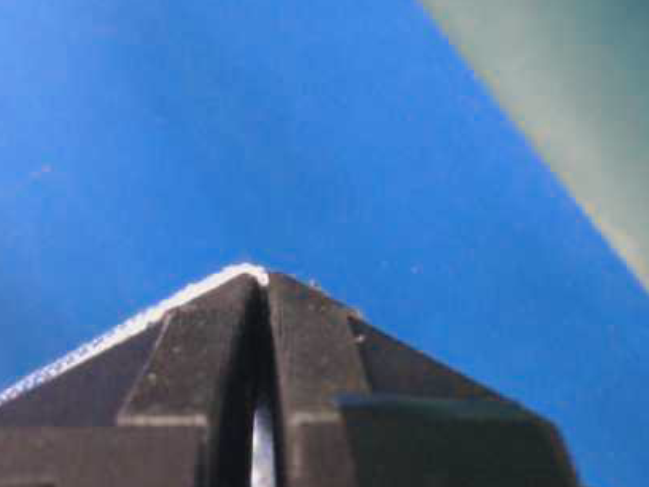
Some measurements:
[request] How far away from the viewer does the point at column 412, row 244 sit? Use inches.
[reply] The camera is 13.6 inches from the point at column 412, row 244.
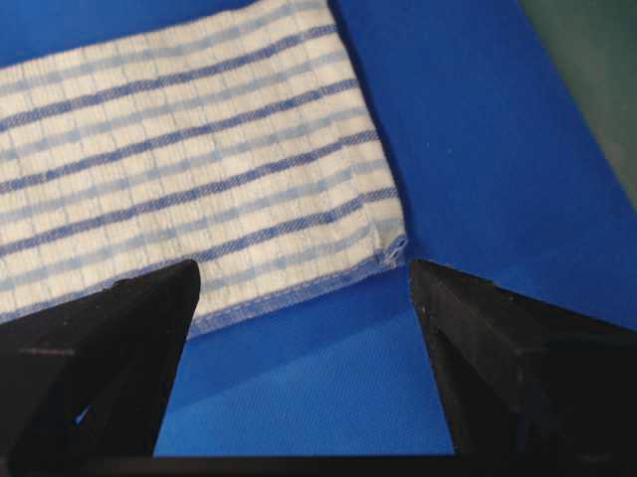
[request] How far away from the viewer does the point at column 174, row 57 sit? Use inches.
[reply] The camera is 11.3 inches from the point at column 174, row 57.
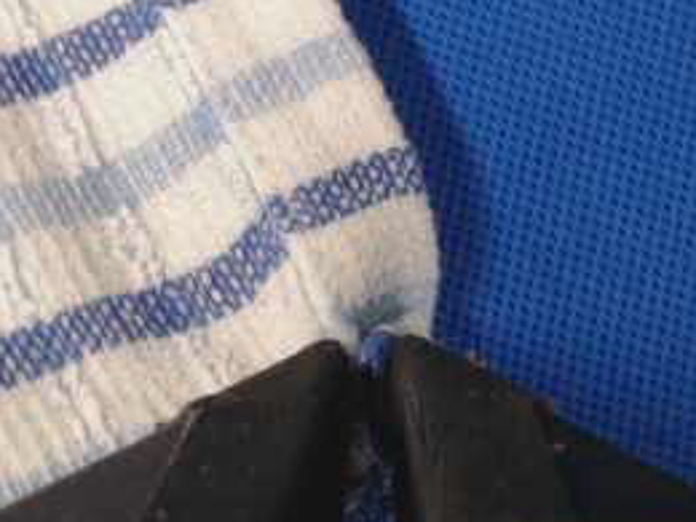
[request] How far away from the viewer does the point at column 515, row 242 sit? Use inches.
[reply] The camera is 7.1 inches from the point at column 515, row 242.
